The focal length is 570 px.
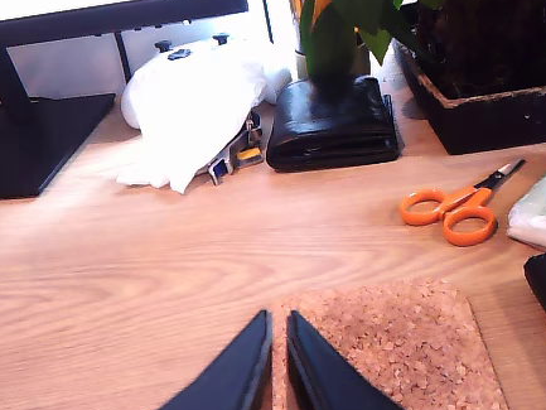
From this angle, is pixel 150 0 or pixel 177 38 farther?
pixel 177 38

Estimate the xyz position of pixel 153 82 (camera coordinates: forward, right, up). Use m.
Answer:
(0.467, -0.098, 0.100)

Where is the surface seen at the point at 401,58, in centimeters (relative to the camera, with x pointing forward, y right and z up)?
(48.0, 10.7, 12.2)

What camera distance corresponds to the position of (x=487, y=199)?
1.124ft

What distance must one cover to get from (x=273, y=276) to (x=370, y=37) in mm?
232

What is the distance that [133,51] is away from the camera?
23.42 inches

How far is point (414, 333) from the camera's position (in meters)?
0.273

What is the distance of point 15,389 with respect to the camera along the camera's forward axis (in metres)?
0.291

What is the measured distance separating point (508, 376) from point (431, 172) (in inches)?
6.63

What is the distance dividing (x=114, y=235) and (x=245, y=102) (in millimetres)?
137

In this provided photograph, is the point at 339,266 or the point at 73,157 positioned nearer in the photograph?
the point at 339,266

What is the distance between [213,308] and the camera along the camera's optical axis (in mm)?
314

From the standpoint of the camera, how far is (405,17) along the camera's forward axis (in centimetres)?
43.5

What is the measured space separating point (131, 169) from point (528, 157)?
289mm

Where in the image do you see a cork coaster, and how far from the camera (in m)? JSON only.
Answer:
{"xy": [394, 362], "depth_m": 0.261}

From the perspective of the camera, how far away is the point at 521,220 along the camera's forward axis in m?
0.308

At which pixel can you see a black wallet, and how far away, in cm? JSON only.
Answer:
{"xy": [336, 125], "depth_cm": 41.1}

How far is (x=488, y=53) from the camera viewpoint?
421 mm

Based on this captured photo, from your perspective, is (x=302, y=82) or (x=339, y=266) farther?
(x=302, y=82)
